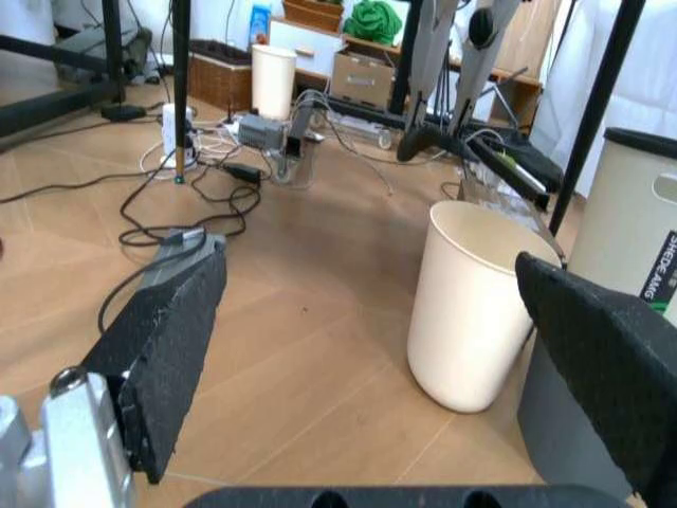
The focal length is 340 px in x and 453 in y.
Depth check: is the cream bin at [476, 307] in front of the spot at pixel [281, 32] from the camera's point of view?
yes
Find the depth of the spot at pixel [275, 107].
about 184.7 cm
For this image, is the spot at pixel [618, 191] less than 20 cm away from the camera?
no
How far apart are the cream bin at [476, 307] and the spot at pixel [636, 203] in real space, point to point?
about 22.3 cm
